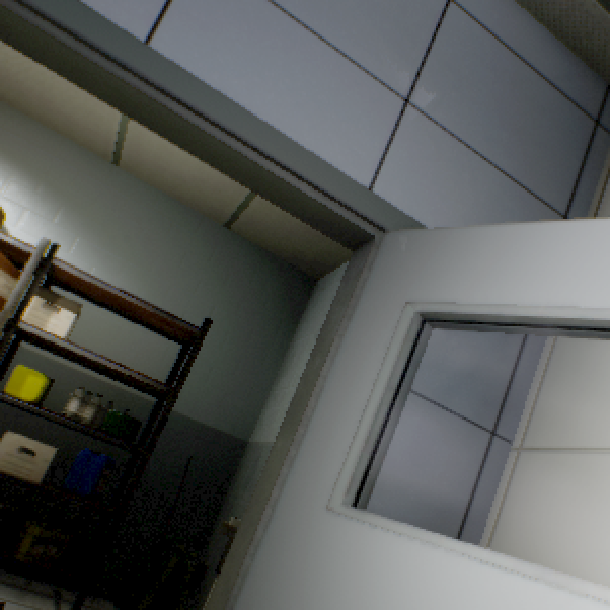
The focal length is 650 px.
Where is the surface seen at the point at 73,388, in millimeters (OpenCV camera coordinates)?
(-1815, 715, 5466)

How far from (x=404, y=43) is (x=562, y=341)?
4.11 ft

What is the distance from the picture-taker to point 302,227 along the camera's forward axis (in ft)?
18.0

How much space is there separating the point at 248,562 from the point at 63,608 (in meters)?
3.10

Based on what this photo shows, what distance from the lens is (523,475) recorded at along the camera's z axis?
2225mm

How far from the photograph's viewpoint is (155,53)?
2.18 m

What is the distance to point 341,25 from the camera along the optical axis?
8.09ft

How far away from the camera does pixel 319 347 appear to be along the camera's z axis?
2.33 metres

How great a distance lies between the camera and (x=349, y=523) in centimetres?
171

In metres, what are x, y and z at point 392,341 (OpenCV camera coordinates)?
(0.27, 0.12, 1.94)

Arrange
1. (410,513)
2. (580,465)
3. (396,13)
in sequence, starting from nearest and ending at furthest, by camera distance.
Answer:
(580,465)
(410,513)
(396,13)

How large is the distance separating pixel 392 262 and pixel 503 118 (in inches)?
36.9

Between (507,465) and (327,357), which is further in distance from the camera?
(507,465)

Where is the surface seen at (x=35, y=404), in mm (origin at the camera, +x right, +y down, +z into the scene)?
(-1983, 791, 5124)

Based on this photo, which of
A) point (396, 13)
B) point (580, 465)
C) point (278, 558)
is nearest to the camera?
point (278, 558)

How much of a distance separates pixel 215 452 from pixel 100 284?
1.74 metres

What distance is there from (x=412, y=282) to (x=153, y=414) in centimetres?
400

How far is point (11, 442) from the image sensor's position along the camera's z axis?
4511 millimetres

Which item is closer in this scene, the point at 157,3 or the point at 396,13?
the point at 157,3

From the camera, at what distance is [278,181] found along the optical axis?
7.50 feet

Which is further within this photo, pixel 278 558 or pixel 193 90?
pixel 193 90

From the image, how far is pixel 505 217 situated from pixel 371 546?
4.90ft

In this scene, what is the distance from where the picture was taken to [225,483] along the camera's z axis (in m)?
5.69
